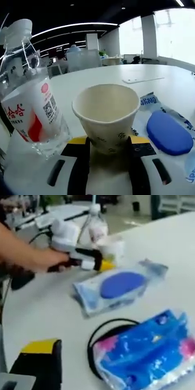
Q1. Measure the straight-line distance from the spot at pixel (117, 207) to the spot at pixel (171, 336). Use mm. A rough figure will do. Don't use digits.
A1. Five thousand thirty-nine millimetres

Q2. How far into the scene is the blue tissue pack @ (150, 353), counting from the camera, in mm? A rough figure will do. Don't use digits.
A2. One hundred eighty-eight millimetres

Q3. Estimate the true distance between the spot at pixel (37, 300) and the spot at pixel (110, 356). Use mm. A rough figure will do. Don't use digits.
A3. Two hundred ninety-one millimetres

